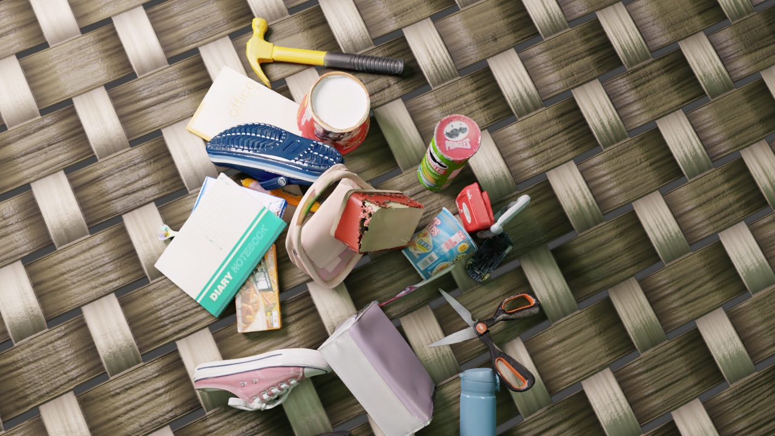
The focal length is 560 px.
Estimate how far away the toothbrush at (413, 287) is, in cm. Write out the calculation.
Opposite edges: (379, 305), (455, 265)
Real span across the line of sight: about 15.7 cm
Span in the image = sqrt((455 - 379)^2 + (305 - 265)^2) = 86 px
Distance from the camera = focal length * real span / span in the image = 560 * 15.7 / 86 = 102.2 cm
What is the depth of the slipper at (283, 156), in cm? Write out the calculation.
Opposite edges: (206, 144), (343, 162)
Real span across the line of sight: about 24.6 cm
Span in the image = sqrt((343 - 206)^2 + (162 - 144)^2) = 138 px
Distance from the camera = focal length * real span / span in the image = 560 * 24.6 / 138 = 99.8 cm
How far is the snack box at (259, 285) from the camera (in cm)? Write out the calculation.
Opposite edges: (273, 245), (279, 328)
Real span across the line of sight: about 15.0 cm
Span in the image = sqrt((279 - 273)^2 + (328 - 245)^2) = 83 px
Distance from the camera = focal length * real span / span in the image = 560 * 15.0 / 83 = 101.2 cm
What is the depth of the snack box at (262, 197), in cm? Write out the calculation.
Opposite edges: (197, 198), (287, 203)
Real span across the line of sight: about 16.2 cm
Span in the image = sqrt((287 - 197)^2 + (203 - 198)^2) = 90 px
Distance from the camera = focal length * real span / span in the image = 560 * 16.2 / 90 = 100.8 cm
